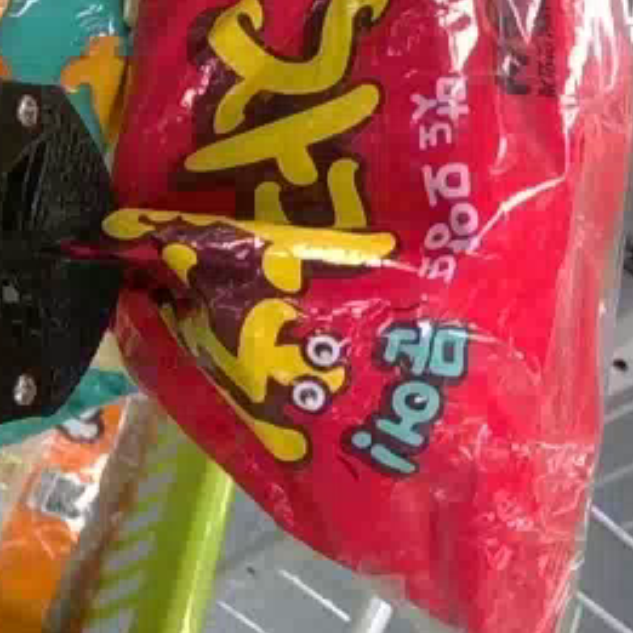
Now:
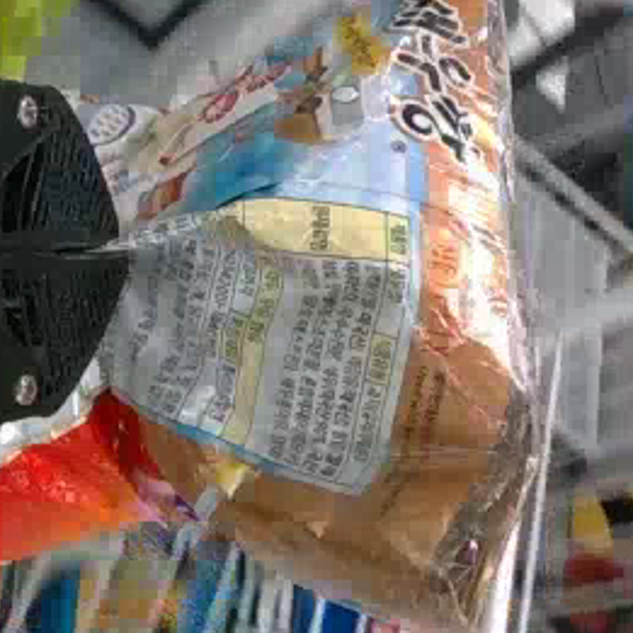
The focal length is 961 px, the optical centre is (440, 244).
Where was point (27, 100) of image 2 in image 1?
on the gripper
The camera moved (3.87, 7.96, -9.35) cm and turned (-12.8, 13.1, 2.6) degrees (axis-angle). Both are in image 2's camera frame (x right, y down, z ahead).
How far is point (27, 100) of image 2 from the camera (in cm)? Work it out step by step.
In image 1: it moves with the camera, so can't triangulate
Depth: about 15.2 cm
